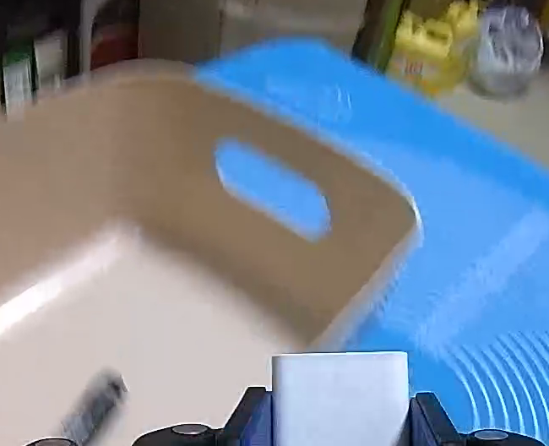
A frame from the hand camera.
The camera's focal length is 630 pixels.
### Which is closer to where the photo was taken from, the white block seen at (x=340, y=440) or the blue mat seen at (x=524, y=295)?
Closer: the white block

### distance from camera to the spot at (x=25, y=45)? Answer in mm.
1122 millimetres from the camera.

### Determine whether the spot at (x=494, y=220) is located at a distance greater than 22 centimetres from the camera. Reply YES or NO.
YES

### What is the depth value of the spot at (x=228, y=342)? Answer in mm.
374 millimetres or so.

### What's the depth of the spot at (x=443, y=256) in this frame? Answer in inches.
The spot at (x=443, y=256) sits about 18.3 inches away.

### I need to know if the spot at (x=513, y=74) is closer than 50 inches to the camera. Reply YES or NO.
NO

